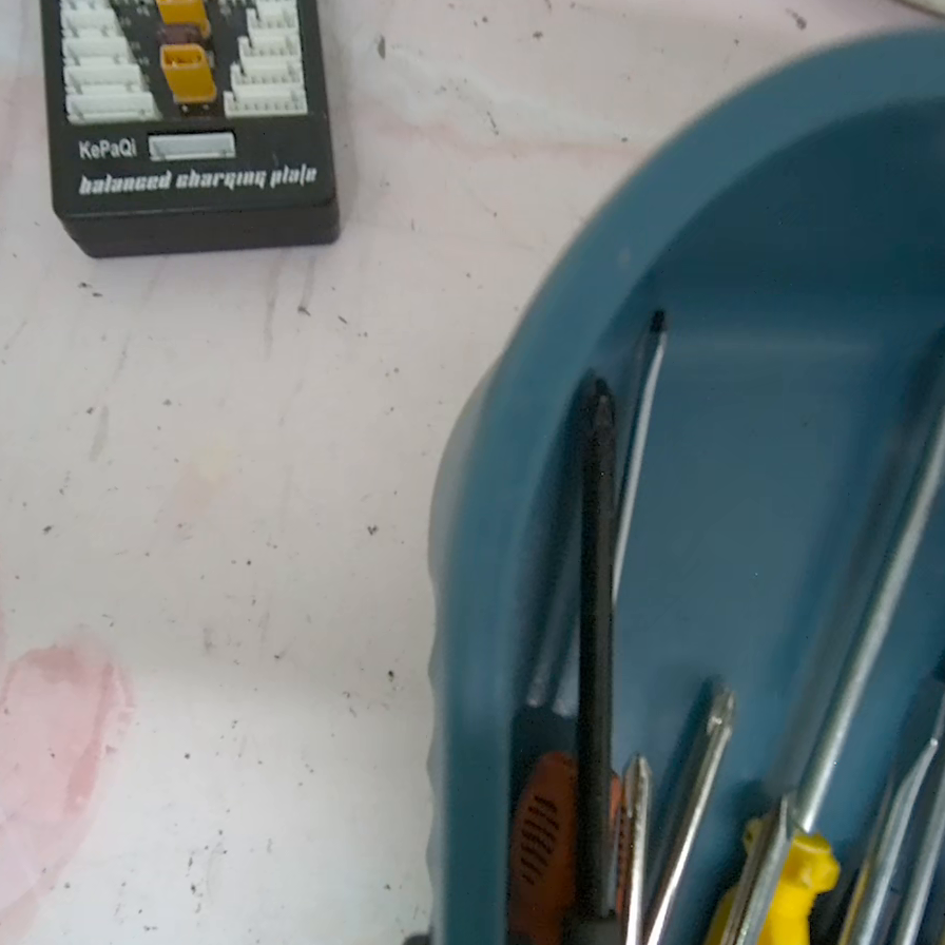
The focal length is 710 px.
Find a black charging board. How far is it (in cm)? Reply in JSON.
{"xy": [173, 174], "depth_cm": 17.7}
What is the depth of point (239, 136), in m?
0.179
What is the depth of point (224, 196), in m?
0.177
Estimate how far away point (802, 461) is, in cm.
14.4
